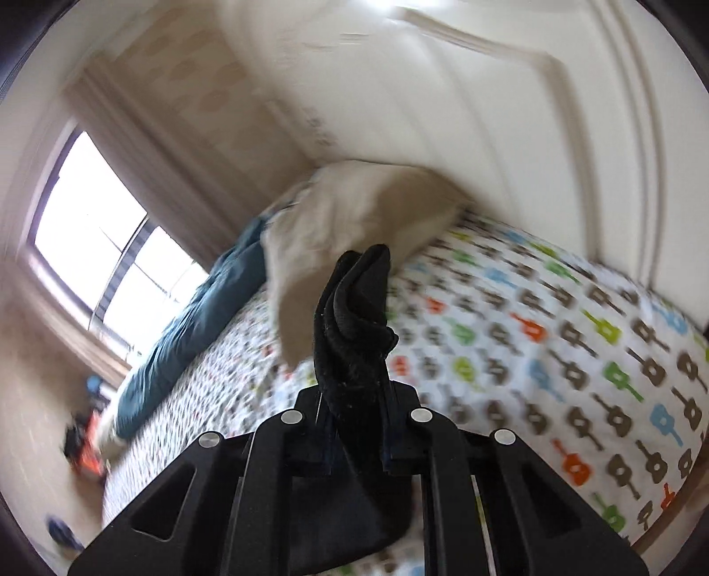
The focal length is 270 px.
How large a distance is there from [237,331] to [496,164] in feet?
2.363

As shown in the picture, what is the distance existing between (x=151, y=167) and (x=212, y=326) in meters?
1.120

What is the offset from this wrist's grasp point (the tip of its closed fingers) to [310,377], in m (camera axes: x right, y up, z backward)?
(-0.069, -0.082, -0.256)

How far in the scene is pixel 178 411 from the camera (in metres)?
0.656

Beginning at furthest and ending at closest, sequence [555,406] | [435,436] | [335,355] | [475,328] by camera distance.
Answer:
[475,328] → [555,406] → [335,355] → [435,436]

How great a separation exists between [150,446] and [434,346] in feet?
3.275

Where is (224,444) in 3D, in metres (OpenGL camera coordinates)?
(-0.038, -0.043, -0.064)

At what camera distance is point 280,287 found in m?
0.412

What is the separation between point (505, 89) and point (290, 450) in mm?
267

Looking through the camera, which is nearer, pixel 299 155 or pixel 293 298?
pixel 293 298

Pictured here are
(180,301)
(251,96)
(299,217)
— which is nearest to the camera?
(299,217)

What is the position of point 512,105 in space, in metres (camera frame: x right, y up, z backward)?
(0.130, 0.160, -0.156)

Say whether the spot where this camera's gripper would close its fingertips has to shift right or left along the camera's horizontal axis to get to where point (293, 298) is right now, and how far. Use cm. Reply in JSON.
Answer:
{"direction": "left", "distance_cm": 9.6}

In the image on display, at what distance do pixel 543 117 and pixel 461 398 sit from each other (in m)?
0.250

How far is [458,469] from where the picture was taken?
0.053m

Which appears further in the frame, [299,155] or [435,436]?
[299,155]

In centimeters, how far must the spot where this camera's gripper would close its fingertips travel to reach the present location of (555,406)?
16.4

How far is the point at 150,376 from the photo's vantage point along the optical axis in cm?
80.9

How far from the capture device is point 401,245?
0.391 metres

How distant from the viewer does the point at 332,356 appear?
97mm

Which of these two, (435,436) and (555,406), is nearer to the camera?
(435,436)

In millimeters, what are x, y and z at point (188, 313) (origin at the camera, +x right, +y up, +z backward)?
(-653, -63, -914)

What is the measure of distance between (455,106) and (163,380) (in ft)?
3.685

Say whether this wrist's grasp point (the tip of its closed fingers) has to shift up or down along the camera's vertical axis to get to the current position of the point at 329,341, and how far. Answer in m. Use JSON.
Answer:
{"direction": "up", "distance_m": 0.020}

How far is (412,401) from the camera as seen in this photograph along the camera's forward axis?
8.6 cm

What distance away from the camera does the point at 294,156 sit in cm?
129.1

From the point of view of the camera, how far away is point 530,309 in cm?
22.4
